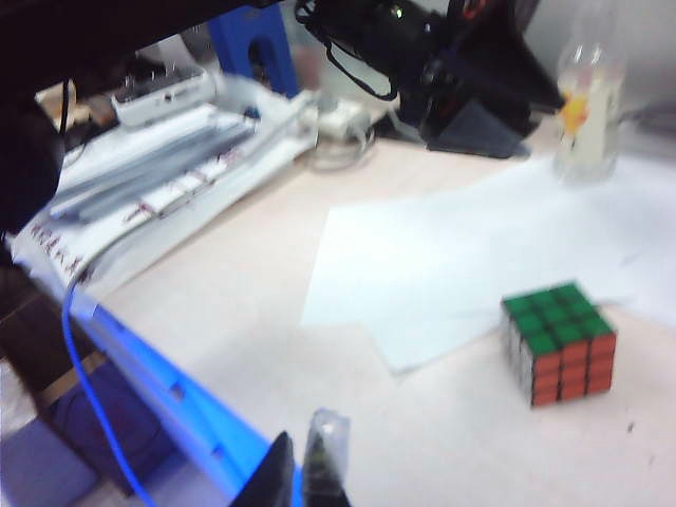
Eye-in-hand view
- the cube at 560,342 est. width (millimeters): 77
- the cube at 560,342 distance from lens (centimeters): 32.1
